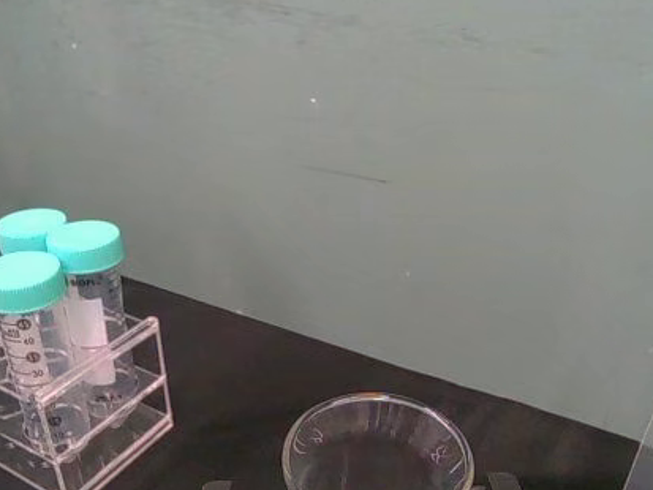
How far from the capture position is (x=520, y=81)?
64.2 centimetres

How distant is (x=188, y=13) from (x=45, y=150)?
15.96 inches

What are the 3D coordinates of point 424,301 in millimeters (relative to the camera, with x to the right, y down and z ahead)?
(129, 75, 818)

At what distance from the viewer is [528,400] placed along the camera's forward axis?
2.653ft

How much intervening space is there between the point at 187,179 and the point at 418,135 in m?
0.370

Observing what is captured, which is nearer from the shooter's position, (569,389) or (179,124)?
(569,389)

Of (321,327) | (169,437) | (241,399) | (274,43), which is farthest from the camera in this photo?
(321,327)

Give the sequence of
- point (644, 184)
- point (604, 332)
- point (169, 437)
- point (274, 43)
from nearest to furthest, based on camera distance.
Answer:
point (169, 437)
point (644, 184)
point (604, 332)
point (274, 43)

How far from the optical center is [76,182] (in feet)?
3.423

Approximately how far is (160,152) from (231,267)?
200 mm

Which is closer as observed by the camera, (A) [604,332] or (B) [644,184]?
(B) [644,184]

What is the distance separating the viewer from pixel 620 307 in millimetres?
691

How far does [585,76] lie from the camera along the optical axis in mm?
609

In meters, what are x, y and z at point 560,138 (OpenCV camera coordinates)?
(0.241, -0.110, 0.645)

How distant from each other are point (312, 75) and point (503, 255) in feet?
1.026

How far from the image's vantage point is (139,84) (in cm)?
88.9

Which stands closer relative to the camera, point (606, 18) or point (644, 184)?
point (606, 18)

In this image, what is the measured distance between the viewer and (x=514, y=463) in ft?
1.093

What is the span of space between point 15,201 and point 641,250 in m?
1.040

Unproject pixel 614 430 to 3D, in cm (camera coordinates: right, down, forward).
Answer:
(36.2, 23.4, 76.3)

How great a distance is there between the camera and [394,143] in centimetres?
74.1

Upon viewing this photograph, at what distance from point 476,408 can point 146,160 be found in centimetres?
71.3

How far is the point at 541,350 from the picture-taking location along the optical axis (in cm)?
76.7
